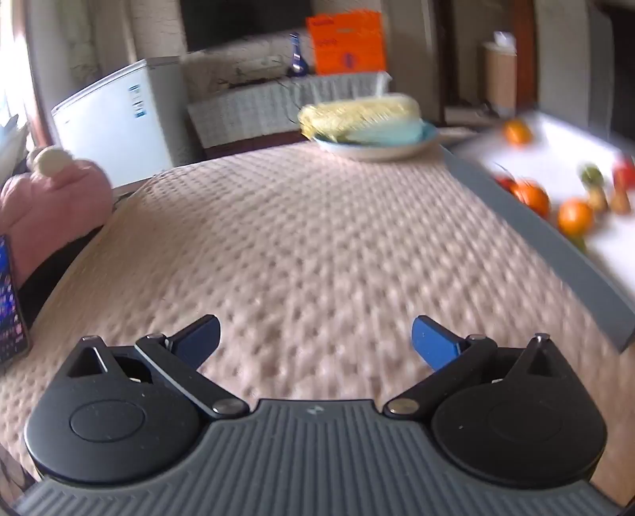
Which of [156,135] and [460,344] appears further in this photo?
[156,135]

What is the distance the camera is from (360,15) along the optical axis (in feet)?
4.00

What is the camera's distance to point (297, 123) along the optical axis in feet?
5.41

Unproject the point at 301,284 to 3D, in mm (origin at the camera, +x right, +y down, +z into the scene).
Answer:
(-12, 27, 230)

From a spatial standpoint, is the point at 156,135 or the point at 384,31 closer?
the point at 156,135

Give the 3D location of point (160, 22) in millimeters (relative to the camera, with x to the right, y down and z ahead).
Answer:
(-1154, -1669, 1470)

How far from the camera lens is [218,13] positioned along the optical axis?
1.45m

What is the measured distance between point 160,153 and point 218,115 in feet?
1.38

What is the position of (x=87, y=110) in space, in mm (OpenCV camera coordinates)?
(-1404, -846, 1255)

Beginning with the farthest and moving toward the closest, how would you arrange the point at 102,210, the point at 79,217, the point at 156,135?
the point at 156,135 → the point at 102,210 → the point at 79,217

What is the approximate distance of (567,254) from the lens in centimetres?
16.8

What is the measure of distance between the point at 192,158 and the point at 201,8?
1.11m

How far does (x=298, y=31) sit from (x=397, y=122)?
1752mm

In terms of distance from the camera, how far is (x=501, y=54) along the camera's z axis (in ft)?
6.94

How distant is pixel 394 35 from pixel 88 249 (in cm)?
214.0

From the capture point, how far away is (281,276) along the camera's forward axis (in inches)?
9.46

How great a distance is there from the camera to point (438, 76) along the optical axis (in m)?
1.77

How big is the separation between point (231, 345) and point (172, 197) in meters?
0.32

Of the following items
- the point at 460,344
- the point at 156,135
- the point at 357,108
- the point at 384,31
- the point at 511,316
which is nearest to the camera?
the point at 460,344

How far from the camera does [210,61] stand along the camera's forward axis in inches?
67.70

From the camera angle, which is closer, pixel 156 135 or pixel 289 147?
pixel 289 147

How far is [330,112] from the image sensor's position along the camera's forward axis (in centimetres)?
43.2
